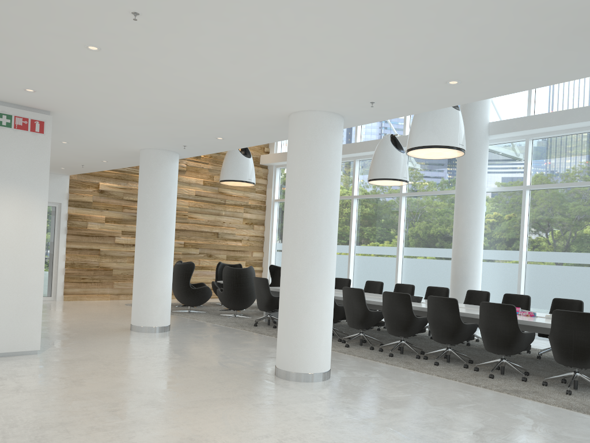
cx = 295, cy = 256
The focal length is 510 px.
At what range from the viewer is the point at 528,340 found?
21.3ft

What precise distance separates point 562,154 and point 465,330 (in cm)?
569

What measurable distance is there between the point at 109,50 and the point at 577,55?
380 centimetres

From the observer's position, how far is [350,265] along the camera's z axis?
14.4 meters

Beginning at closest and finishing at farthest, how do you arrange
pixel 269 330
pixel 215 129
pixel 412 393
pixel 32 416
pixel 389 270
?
pixel 32 416 → pixel 412 393 → pixel 215 129 → pixel 269 330 → pixel 389 270

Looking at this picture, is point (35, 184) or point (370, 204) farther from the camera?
point (370, 204)

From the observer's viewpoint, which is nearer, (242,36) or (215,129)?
(242,36)

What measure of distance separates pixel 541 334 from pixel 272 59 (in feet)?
20.3

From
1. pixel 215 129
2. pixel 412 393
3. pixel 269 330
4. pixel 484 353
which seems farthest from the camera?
pixel 269 330

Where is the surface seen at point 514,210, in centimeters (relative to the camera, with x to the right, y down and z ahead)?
(485, -102, 1131)

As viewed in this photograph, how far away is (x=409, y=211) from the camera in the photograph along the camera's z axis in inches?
522

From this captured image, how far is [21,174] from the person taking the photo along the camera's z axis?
20.7 feet

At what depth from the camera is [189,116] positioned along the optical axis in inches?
252

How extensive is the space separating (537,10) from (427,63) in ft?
3.52

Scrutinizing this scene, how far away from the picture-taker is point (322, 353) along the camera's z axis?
5.91 m

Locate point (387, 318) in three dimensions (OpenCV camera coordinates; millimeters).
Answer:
(1405, 929, 7764)

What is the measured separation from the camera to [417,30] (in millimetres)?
3678

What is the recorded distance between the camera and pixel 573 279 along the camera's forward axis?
33.9 ft

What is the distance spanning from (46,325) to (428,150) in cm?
697

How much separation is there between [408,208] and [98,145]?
7849mm

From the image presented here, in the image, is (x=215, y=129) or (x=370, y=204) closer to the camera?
(x=215, y=129)

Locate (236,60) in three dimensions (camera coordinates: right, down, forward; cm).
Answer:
(-51, -170, 445)

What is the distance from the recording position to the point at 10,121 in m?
6.21
